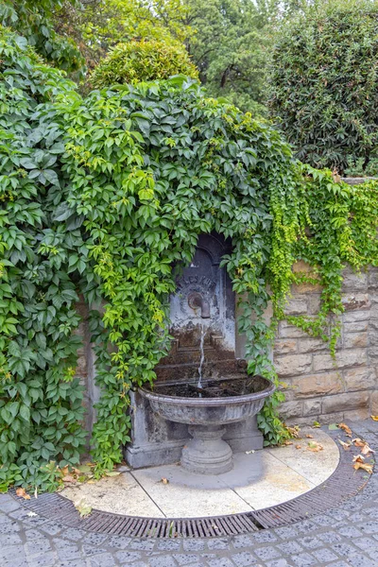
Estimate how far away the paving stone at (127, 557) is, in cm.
301.0
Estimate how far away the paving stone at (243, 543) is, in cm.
315.4
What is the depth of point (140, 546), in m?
3.127
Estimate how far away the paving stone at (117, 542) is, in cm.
315.6
